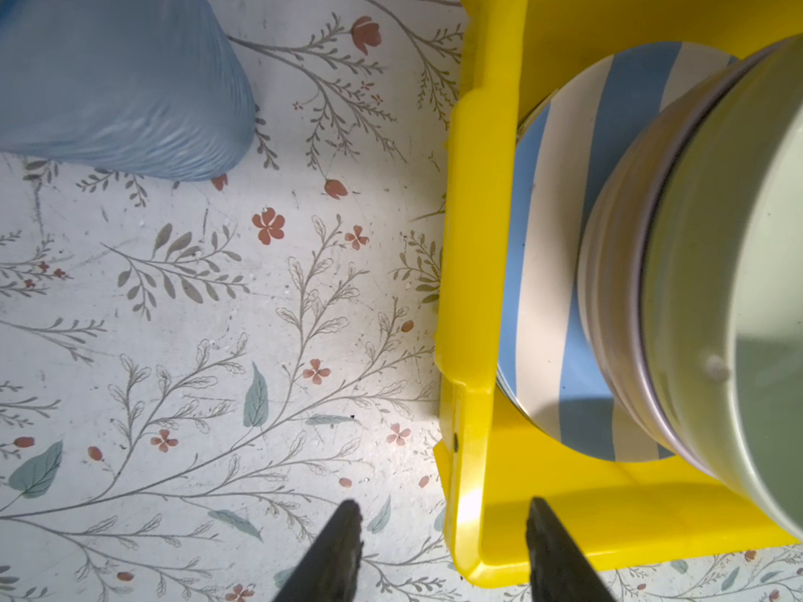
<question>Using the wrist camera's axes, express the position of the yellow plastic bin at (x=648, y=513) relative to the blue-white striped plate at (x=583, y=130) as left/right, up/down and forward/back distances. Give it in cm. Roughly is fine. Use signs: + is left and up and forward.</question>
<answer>(-3, -17, -1)</answer>
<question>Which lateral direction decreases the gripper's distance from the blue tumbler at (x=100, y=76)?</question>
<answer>left</answer>
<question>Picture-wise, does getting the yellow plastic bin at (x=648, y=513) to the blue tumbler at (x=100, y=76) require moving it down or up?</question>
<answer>up</answer>
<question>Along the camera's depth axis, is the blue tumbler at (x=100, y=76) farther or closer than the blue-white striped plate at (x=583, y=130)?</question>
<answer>closer</answer>
